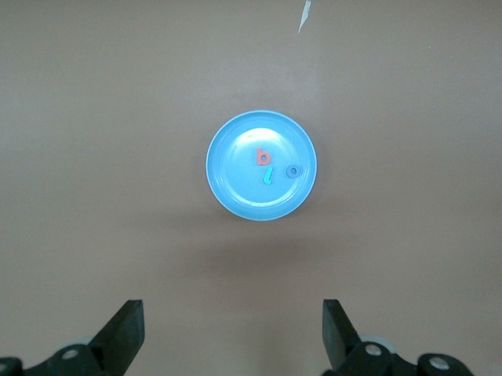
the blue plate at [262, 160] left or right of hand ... right
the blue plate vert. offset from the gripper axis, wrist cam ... 0.08 m up
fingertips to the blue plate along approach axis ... 0.40 m
